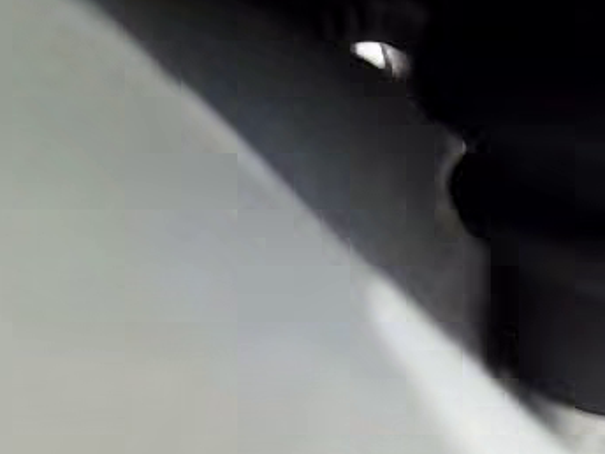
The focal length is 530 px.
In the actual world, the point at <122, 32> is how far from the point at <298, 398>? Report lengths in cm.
It's about 7 cm.
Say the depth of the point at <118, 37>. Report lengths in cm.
10 cm from the camera.
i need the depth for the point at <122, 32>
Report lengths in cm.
Approximately 10 cm.
